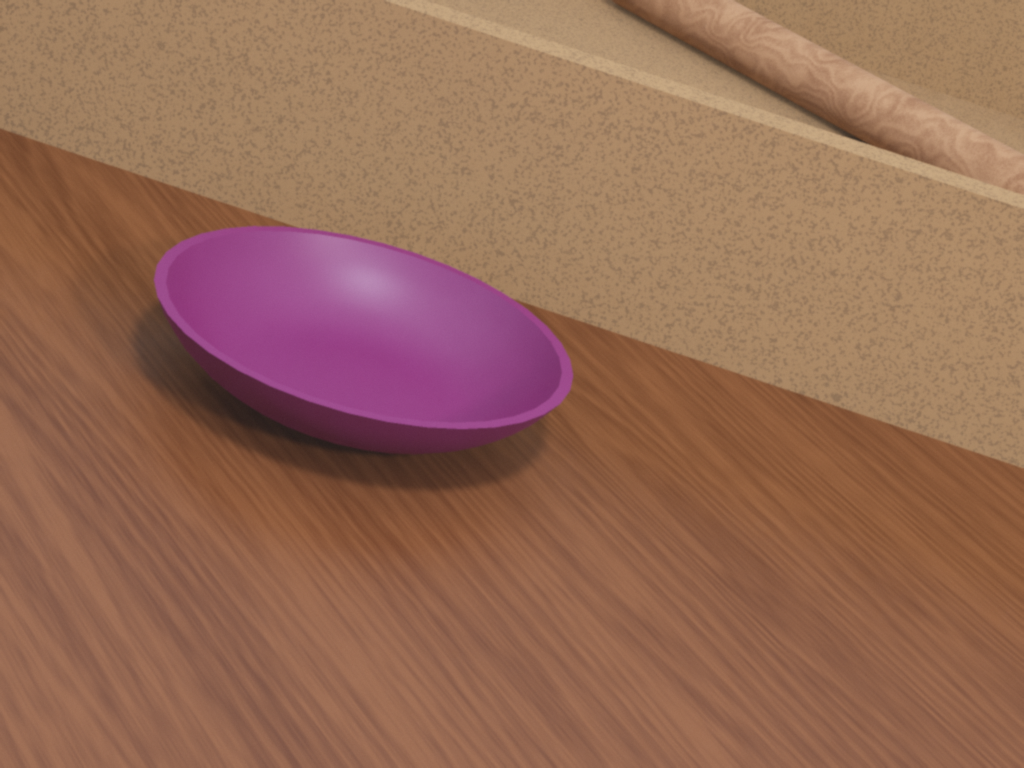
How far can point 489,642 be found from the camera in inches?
19.92

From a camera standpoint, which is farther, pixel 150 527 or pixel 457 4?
pixel 457 4

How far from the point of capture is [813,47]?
93.6cm

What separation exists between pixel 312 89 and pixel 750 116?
0.420 ft

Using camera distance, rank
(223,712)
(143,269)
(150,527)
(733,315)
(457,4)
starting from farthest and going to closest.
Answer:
(457,4) > (733,315) > (143,269) > (150,527) > (223,712)

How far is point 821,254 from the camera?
664mm

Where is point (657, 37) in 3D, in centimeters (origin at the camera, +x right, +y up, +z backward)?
(6.2, 14.8, -98.1)

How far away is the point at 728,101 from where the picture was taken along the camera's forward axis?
66.3 cm

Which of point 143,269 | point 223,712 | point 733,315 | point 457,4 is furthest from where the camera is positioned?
point 457,4

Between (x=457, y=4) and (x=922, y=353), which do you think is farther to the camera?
(x=457, y=4)

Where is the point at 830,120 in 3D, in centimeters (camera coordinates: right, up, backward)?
(12.9, 10.6, -92.8)

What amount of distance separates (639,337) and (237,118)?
13.6 centimetres

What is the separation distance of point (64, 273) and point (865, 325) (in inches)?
9.05

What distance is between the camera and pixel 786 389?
0.681 m

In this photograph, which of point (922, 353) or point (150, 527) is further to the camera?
point (922, 353)

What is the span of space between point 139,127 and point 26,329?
12.4cm

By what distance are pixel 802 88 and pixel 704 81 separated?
40 mm

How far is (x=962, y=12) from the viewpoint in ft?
3.331

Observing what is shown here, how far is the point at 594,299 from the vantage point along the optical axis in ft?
2.235

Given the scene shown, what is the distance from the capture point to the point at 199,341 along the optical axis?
1.797 ft

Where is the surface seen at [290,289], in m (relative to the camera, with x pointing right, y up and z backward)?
(-0.060, 0.026, -0.621)

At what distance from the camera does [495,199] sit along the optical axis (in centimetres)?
67.5

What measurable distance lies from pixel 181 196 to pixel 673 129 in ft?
0.487
